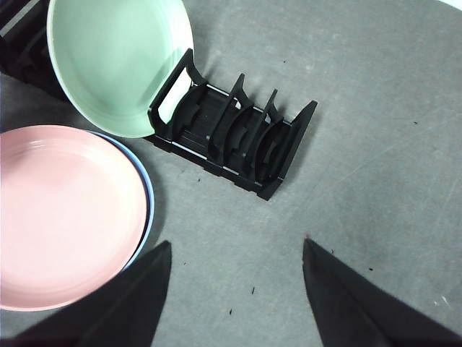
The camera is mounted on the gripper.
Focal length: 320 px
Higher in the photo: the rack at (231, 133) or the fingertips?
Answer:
the rack at (231, 133)
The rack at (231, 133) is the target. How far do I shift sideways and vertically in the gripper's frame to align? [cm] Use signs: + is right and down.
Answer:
-0.8, 3.7
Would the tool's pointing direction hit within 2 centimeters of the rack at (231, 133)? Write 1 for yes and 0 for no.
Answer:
0
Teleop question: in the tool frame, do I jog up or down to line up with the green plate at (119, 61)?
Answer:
up
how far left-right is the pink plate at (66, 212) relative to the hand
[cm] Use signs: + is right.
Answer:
-20.1
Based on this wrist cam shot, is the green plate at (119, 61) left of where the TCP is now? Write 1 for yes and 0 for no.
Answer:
1
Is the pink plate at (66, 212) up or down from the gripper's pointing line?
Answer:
down
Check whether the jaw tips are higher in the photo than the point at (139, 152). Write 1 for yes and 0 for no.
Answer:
0
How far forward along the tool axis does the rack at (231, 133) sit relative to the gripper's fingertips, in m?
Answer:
0.322
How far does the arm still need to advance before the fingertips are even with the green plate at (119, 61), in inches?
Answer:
12.1
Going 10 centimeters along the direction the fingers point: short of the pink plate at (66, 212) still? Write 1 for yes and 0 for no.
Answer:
1
